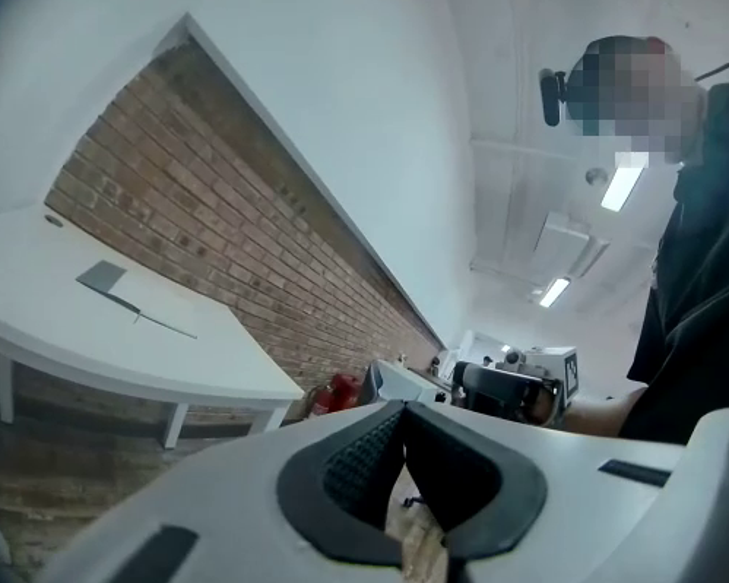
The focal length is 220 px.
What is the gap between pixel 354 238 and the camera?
1422mm

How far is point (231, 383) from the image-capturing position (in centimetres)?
41.9

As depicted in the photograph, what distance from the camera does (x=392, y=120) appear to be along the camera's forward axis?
105.5cm

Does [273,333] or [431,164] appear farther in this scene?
[431,164]

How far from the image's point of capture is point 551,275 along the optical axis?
2.426 m

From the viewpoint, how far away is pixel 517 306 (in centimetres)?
406.4

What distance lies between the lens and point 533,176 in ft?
5.880

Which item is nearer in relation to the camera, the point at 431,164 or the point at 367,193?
the point at 367,193

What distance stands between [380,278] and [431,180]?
910 millimetres

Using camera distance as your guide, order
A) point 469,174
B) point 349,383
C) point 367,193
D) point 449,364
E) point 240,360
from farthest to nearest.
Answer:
point 449,364 → point 469,174 → point 349,383 → point 367,193 → point 240,360

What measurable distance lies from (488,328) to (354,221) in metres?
4.629

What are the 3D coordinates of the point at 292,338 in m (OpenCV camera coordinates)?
(-0.430, 0.276, 1.302)

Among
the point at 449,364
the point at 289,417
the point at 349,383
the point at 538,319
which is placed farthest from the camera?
the point at 449,364

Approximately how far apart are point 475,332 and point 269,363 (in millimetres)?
5141

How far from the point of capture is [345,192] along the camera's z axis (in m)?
1.039

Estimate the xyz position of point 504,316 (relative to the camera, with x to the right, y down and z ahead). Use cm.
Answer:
(307.3, 55.6, 423.7)

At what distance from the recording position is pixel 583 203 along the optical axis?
1582 millimetres

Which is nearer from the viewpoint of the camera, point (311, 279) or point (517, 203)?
point (311, 279)

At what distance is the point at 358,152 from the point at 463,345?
4948 millimetres

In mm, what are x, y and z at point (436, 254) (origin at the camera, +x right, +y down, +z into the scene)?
(745, -390, 2215)

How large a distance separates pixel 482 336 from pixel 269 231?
16.568 ft

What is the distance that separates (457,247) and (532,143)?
60.12 inches

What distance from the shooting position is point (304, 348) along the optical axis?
1.406 m
